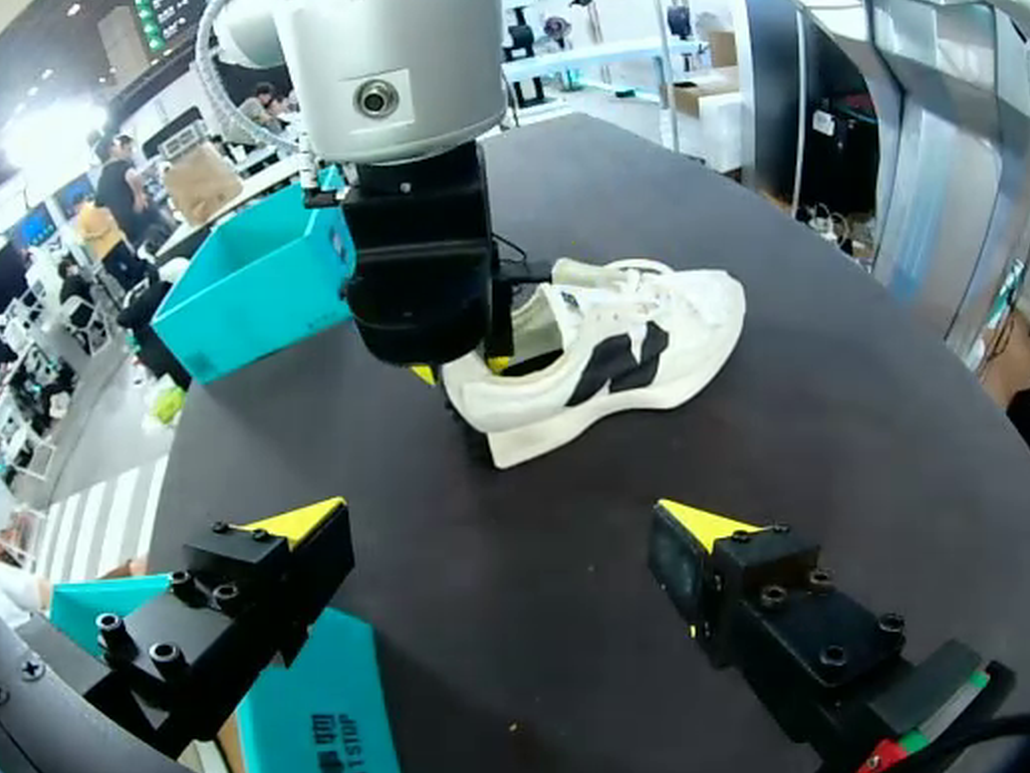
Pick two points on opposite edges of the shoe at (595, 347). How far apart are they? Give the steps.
Physical size: about 13.2 cm
Endpoints: (564, 259), (619, 411)
Apparent size = sqrt((619 - 564)^2 + (411 - 259)^2) = 162 px
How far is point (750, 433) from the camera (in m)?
0.30
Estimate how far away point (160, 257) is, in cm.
174.4
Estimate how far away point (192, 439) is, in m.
0.47
